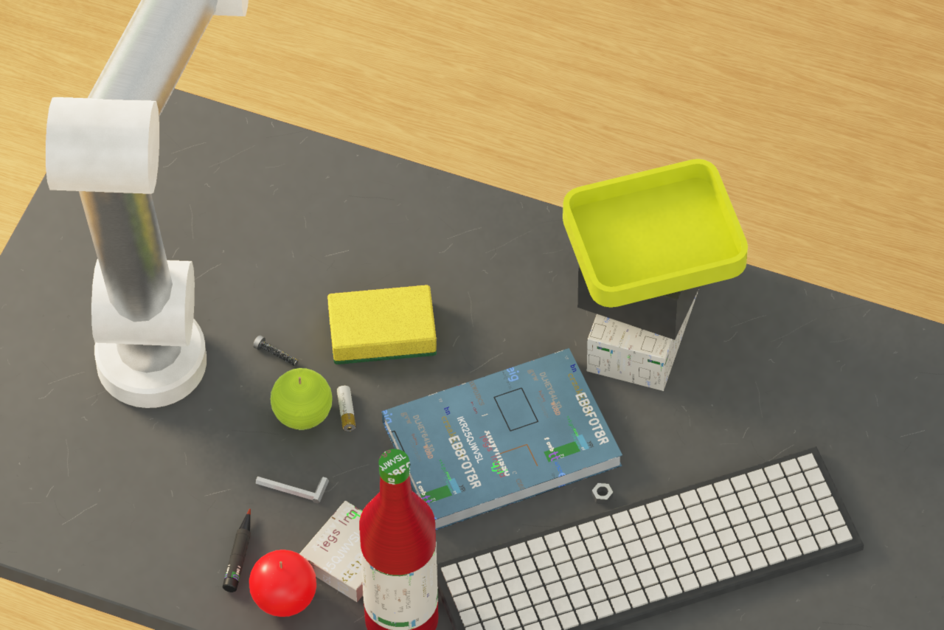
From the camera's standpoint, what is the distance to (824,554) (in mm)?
4106

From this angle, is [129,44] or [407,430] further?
[407,430]

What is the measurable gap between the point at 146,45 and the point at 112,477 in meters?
0.553

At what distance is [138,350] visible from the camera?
4185mm

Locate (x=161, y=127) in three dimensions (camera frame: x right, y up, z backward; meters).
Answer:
(-0.350, 0.211, -4.448)

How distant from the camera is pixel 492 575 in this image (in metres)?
4.092

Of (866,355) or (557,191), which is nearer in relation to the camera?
(866,355)

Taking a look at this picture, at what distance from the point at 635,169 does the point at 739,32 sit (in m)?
0.279

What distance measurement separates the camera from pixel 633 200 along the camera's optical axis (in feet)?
13.810

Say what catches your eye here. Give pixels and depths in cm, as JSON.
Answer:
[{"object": "nut", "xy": [600, 498], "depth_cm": 415.2}, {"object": "tray", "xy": [654, 232], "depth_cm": 418.5}]

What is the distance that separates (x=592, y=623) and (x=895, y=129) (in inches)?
59.23

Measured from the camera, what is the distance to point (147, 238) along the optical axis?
3958 mm

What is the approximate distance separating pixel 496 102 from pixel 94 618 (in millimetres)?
958

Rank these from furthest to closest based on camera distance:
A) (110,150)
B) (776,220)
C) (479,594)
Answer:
1. (776,220)
2. (479,594)
3. (110,150)

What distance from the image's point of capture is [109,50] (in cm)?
546.9

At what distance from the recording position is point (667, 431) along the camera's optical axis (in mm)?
4211

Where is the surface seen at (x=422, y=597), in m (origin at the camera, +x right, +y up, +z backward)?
(-0.050, -0.285, -3.990)

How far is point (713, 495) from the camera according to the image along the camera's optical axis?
4.145m
